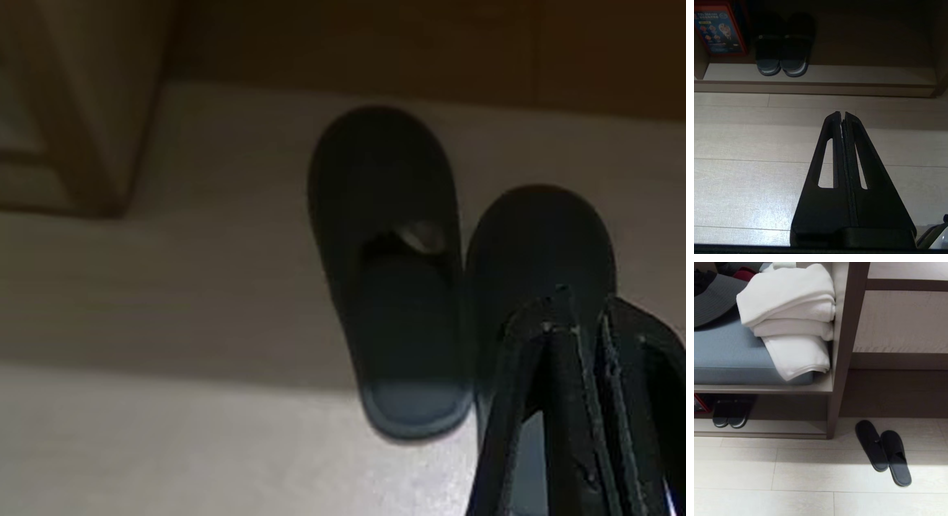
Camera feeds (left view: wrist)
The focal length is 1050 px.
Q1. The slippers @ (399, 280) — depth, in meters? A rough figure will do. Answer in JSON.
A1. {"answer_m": 0.77}

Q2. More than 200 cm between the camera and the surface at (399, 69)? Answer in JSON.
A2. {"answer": false}

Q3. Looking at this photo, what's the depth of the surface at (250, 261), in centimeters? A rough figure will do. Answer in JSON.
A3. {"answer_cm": 81}

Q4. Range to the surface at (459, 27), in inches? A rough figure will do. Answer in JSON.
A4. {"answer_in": 36}

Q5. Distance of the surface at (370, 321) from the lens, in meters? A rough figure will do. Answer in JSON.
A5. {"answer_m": 0.76}

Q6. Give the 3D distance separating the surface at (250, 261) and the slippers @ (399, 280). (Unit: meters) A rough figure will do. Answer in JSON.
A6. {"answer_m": 0.12}

